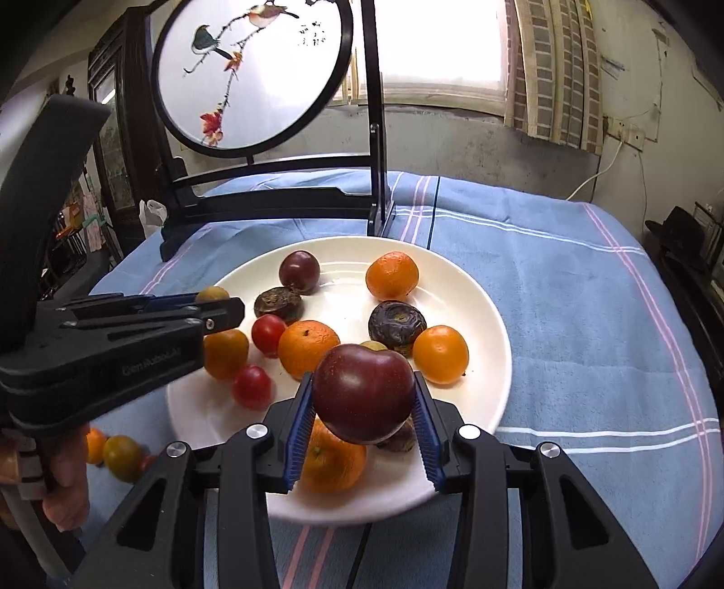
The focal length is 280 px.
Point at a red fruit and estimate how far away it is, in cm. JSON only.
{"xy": [363, 391], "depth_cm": 9.5}
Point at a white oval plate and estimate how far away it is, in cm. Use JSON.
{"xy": [393, 483], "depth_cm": 13.1}
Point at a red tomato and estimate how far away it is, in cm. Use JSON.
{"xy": [267, 328], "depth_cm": 19.9}
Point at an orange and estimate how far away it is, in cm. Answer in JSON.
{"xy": [305, 342], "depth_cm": 17.9}
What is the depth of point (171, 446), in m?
0.061
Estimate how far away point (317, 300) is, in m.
0.257
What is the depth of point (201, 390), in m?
0.180
